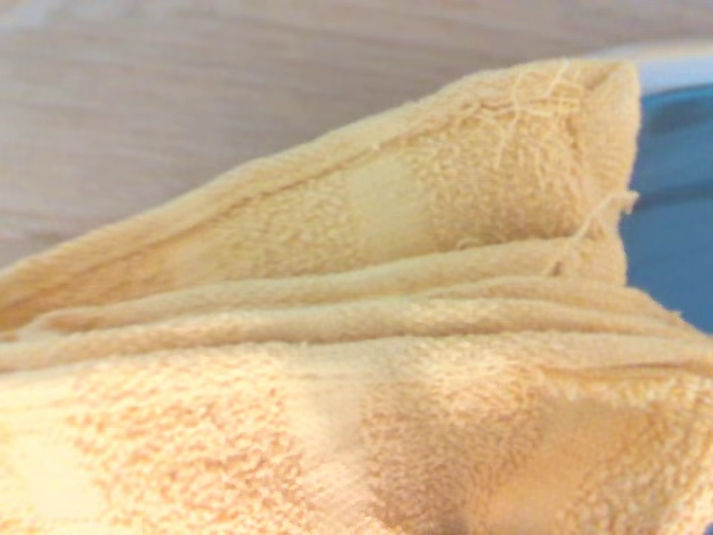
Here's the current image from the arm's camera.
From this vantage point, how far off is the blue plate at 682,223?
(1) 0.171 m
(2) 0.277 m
1
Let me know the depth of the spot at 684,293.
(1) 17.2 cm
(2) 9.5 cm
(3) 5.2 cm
1
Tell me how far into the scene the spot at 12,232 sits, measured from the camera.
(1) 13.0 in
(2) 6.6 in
2
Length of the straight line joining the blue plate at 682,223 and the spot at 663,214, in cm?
0.5 cm
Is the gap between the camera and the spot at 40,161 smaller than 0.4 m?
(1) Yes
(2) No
1
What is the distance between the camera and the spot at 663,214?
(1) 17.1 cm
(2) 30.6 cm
1
